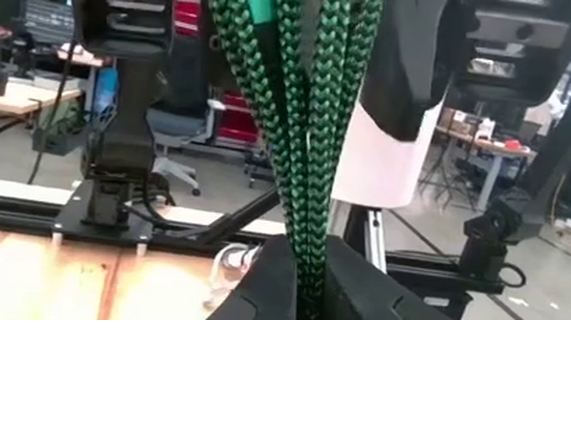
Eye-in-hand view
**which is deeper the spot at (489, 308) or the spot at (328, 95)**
spot at (489, 308)

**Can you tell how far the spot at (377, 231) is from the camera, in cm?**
66.6

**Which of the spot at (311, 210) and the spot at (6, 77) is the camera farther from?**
spot at (6, 77)

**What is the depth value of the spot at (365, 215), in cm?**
67.6

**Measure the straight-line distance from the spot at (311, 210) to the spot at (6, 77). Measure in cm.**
199.6

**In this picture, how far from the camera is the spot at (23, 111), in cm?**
160.6

